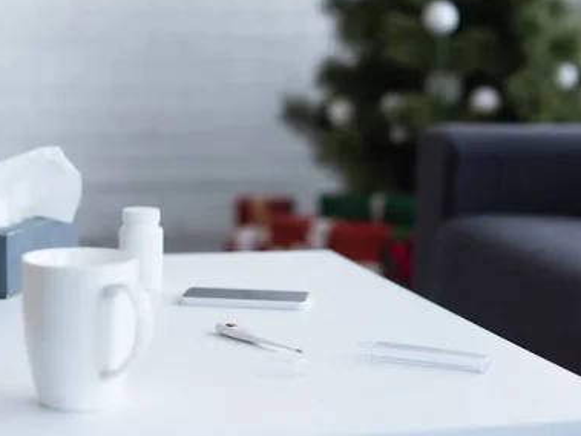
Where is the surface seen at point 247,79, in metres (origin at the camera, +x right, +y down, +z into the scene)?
(-0.14, -0.45, 4.04)

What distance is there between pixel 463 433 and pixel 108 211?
3109 millimetres

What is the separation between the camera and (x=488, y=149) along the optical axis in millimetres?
2384

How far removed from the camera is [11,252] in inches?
55.5

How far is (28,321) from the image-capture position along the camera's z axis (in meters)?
1.01

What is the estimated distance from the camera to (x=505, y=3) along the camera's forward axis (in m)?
3.29

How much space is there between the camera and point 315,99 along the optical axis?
401 centimetres

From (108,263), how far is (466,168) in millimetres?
1395

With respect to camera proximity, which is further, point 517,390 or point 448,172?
point 448,172

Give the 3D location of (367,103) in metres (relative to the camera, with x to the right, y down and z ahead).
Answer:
(0.21, -0.32, 3.46)

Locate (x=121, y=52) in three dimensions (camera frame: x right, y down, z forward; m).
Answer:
(-0.54, -0.53, 3.93)

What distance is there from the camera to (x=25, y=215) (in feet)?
5.12

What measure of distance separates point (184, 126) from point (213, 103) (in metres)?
0.12

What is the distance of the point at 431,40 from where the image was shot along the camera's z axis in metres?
3.24

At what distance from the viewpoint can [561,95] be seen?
10.8 feet

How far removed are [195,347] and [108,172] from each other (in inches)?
111

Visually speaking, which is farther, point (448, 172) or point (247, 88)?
point (247, 88)

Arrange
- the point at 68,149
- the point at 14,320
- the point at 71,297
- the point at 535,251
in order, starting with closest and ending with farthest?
the point at 71,297 → the point at 14,320 → the point at 535,251 → the point at 68,149

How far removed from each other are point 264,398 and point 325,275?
1.91ft

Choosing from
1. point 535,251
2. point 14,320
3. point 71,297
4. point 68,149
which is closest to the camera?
point 71,297

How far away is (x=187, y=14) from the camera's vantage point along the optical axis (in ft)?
13.0

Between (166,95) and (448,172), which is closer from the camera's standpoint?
(448,172)

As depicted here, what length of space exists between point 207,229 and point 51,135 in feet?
1.96
